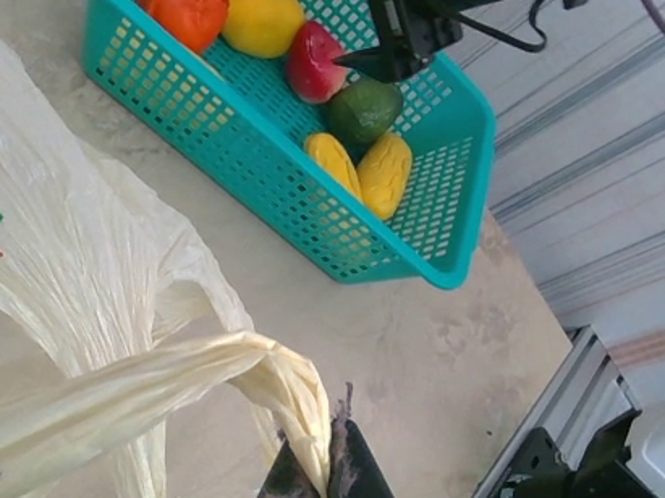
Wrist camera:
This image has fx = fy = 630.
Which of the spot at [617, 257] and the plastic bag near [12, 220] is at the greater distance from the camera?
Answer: the spot at [617, 257]
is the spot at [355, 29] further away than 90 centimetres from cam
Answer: no
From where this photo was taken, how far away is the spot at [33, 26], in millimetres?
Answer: 446 millimetres or so.
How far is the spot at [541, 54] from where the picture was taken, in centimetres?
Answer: Around 72.2 centimetres.
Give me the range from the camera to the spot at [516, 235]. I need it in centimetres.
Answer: That's 81.3 centimetres.
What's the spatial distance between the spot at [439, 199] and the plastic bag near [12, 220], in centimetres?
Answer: Approximately 39.3 centimetres.
